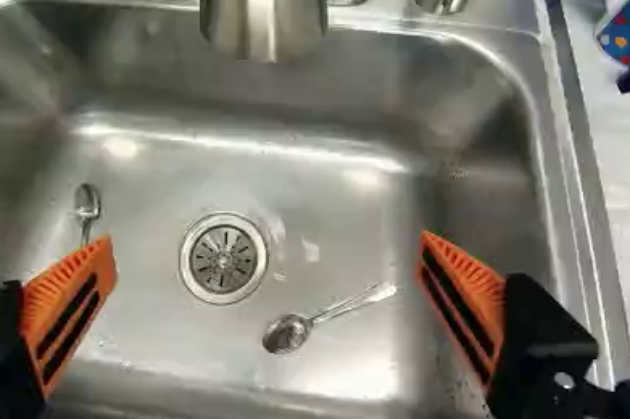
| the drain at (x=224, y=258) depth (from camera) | 49.8 centimetres |
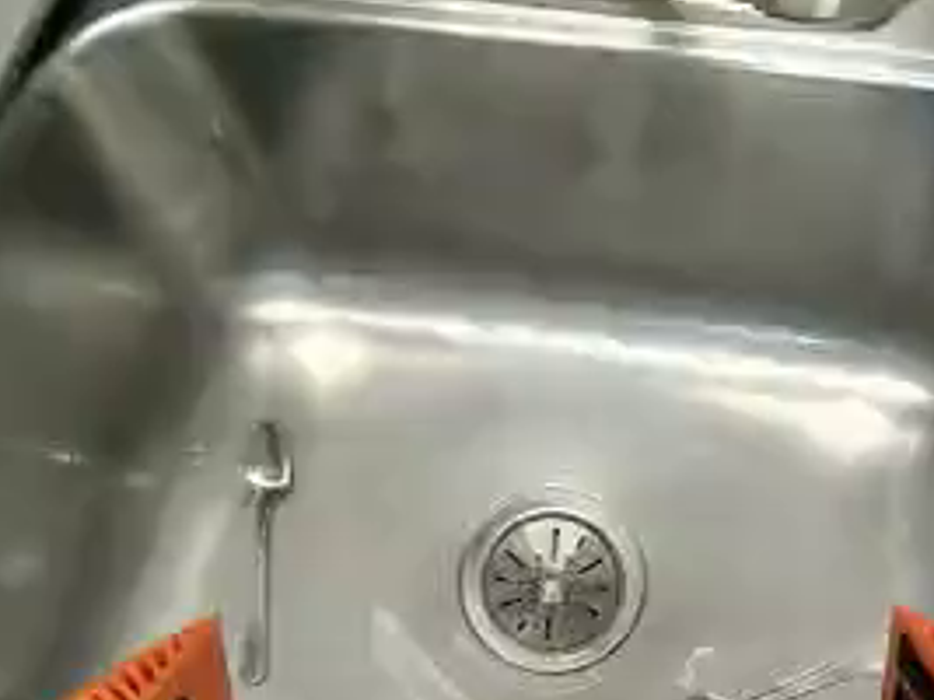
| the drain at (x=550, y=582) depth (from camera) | 51.4 centimetres |
